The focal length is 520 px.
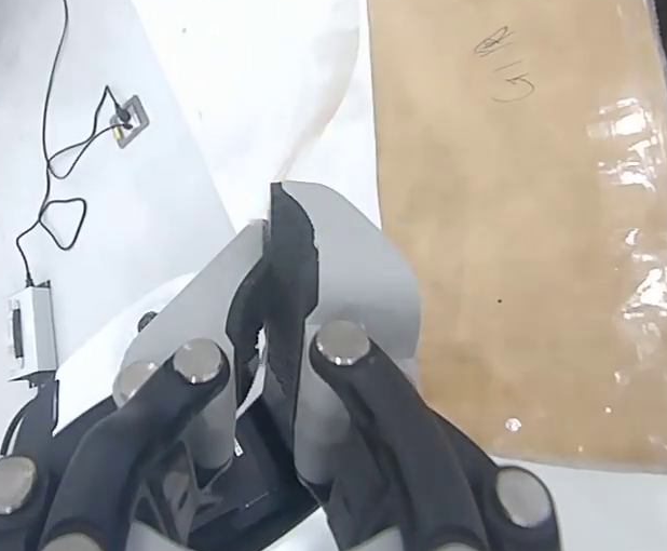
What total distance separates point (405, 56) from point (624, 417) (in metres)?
0.177

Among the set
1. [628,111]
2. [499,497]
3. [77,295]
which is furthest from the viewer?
[77,295]

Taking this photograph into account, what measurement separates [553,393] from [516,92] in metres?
0.122

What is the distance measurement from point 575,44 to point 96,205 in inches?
55.17

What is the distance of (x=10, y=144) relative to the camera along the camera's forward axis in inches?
60.50

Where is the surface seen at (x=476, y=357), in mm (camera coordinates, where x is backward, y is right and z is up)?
(-221, 57, -33)

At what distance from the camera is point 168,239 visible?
4.205 feet

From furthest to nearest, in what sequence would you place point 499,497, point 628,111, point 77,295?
1. point 77,295
2. point 628,111
3. point 499,497

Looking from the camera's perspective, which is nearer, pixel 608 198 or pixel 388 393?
pixel 388 393

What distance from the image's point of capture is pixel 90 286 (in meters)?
1.353

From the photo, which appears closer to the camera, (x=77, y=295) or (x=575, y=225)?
(x=575, y=225)

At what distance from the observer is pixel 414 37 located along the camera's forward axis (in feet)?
0.800

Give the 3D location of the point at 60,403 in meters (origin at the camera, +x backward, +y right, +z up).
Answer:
(-0.916, -0.498, -0.235)

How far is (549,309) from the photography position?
0.687 ft

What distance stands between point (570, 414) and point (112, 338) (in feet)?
2.757

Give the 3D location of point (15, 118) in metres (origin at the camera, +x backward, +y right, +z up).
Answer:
(-1.545, -1.041, 0.505)

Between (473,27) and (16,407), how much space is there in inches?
61.42

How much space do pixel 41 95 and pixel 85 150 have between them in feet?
1.010

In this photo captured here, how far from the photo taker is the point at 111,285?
1.331m

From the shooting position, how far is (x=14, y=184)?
59.29 inches

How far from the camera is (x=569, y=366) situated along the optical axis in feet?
0.673

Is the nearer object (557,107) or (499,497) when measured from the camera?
(499,497)

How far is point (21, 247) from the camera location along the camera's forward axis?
1.460 m
